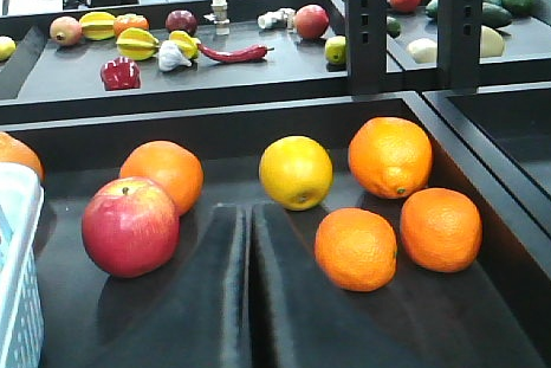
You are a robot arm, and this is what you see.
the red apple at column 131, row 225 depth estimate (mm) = 572
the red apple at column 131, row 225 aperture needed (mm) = 94
